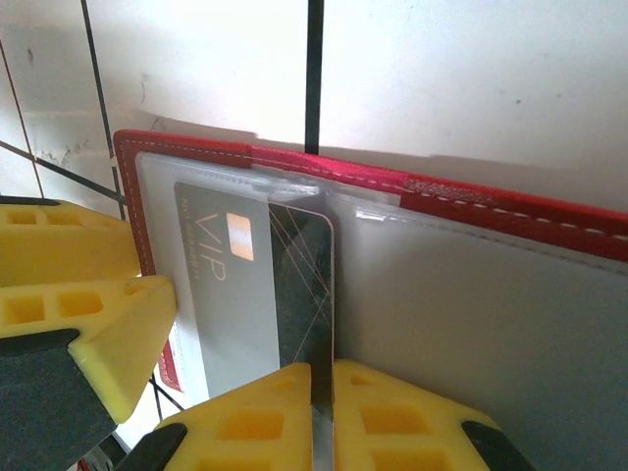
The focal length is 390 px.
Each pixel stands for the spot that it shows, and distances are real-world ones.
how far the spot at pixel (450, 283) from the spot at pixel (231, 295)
59 mm
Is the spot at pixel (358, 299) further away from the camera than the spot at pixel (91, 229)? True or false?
false
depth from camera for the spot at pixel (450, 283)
69 mm
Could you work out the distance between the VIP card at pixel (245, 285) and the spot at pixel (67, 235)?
74 mm
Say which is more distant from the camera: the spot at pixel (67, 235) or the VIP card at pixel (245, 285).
the spot at pixel (67, 235)
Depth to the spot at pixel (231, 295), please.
104 mm
